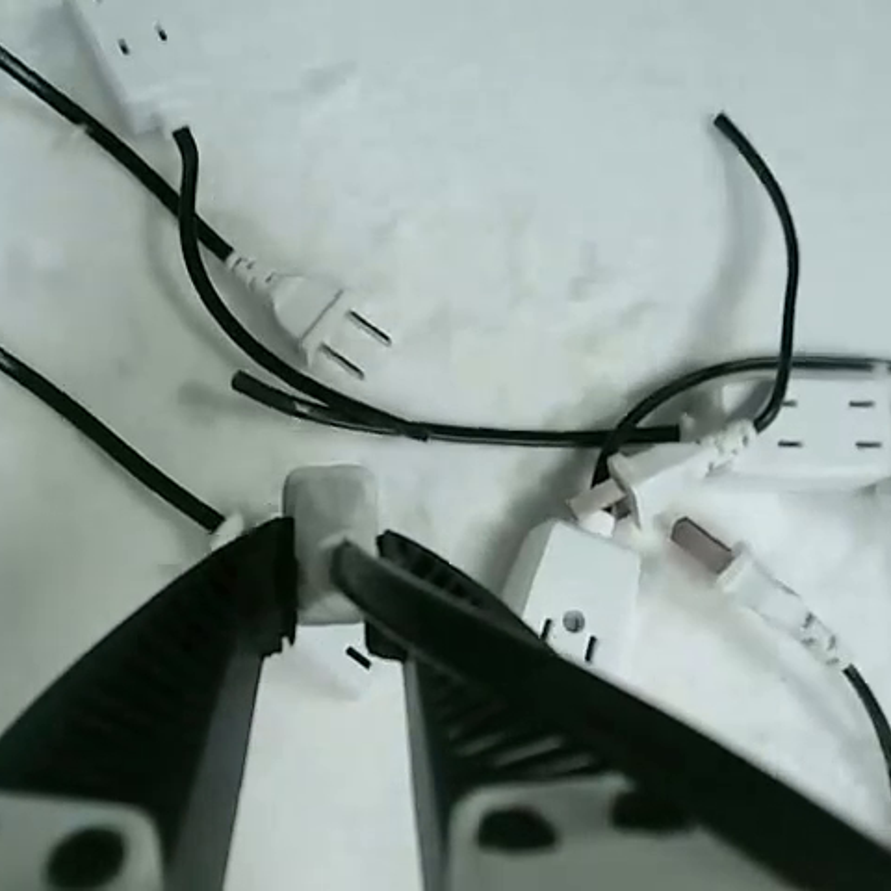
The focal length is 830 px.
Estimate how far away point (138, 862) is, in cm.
7.0
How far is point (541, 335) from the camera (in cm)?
24.8
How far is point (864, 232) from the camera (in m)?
0.272
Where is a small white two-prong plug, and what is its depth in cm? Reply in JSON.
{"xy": [320, 314], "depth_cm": 23.4}
